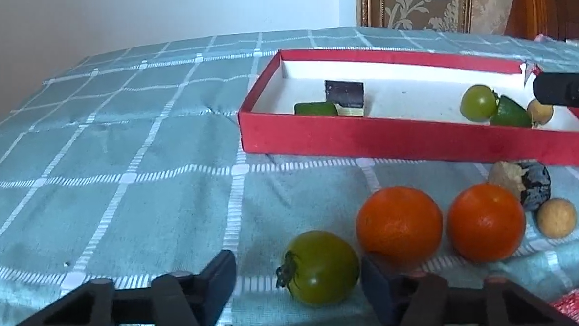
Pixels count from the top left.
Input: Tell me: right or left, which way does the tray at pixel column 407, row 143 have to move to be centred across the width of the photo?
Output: left
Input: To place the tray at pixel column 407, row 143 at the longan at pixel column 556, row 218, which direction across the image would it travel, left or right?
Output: right
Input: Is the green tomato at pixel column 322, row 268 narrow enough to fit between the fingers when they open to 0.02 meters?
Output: nope
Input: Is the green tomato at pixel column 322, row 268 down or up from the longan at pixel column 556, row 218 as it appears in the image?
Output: down
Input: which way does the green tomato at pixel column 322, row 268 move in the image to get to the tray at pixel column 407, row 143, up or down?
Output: up
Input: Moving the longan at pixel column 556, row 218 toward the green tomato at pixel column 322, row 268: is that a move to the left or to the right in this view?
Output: left
